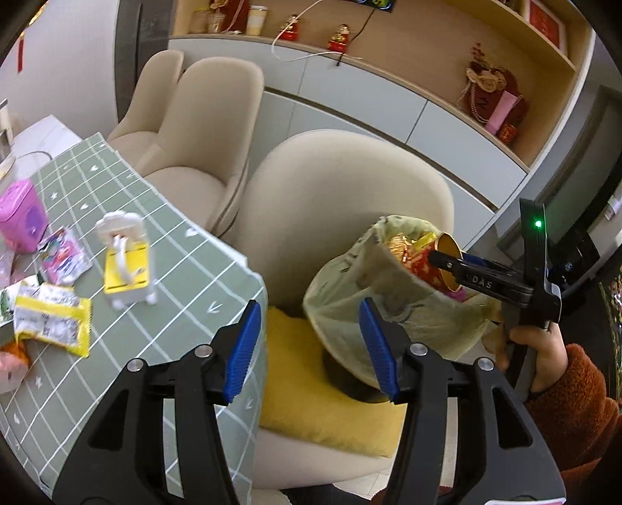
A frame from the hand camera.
table (x, y): x=187, y=272
the trash bag at x=346, y=291 camera range: 12.0 inches
the surface at x=374, y=378 z-depth: 10.8 inches
yellow cushion pixel: x=311, y=396
beige chair (x, y): x=342, y=187
